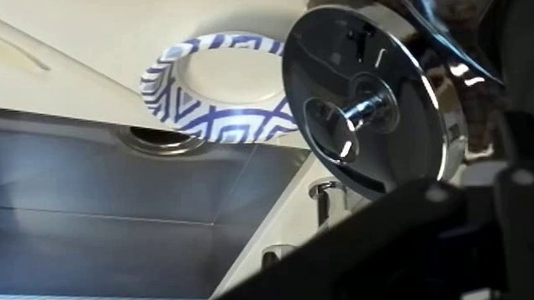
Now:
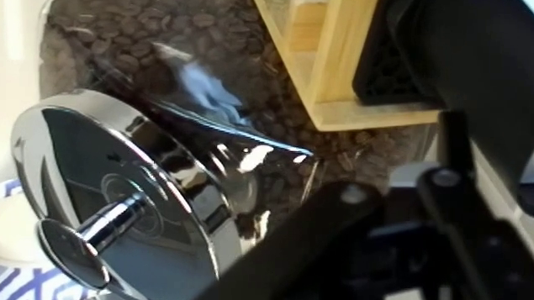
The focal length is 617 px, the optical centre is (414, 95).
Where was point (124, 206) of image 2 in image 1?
[370, 101]
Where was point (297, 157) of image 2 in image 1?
hidden
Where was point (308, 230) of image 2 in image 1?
on the gripper
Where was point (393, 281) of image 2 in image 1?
on the gripper
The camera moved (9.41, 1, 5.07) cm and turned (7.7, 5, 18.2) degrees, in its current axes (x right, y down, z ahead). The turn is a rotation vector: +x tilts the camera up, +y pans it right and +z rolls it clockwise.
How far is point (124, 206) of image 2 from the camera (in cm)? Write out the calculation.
Same point in image 1: (370, 101)
Lens distortion: small
Corrected for the turn = (370, 101) rotated by (-7.7, -5, -18.2) degrees = (333, 206)
Disparity in x = 333 − 124 = 209 px
Pixels from centre = 333 − 414 = -81 px
Depth = (focal length × move right − pixels from centre × move ahead) / disparity = (617 × 9.41 − (-81) × 5.07) / 209 = (5805.97 − (-410.67)) / 209 = 6216.64 / 209 = 29.7 cm
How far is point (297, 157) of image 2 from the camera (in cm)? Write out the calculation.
Same point in image 1: hidden, so can't triangulate
Estimated depth ≈ 28.4 cm
